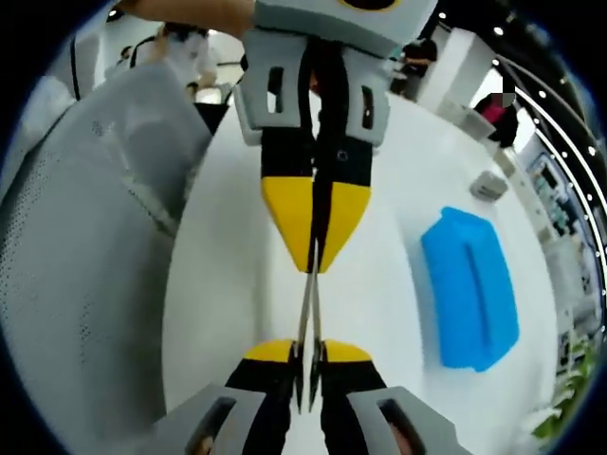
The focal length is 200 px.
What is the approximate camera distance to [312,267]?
0.103 meters

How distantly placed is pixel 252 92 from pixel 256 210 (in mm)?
130

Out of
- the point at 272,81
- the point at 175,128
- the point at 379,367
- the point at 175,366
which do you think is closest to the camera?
the point at 272,81

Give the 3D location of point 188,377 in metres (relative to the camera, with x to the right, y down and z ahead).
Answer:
(-0.090, 0.104, 0.108)

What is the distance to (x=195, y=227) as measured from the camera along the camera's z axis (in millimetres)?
169

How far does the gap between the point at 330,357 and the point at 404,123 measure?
1.766ft

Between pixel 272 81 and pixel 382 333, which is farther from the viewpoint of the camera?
pixel 382 333

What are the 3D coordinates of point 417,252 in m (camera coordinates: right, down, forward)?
(0.129, 0.013, 0.207)

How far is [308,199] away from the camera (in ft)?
0.285

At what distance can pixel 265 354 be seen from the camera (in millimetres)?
82

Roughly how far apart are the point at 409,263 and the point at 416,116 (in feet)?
1.894

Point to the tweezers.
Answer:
(308, 295)

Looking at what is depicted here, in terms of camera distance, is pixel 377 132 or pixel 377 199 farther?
pixel 377 199

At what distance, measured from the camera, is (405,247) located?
0.206 m

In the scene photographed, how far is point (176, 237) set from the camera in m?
0.160

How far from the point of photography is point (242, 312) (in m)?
0.144

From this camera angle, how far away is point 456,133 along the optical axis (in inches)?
22.17

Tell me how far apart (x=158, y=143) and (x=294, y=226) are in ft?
0.680
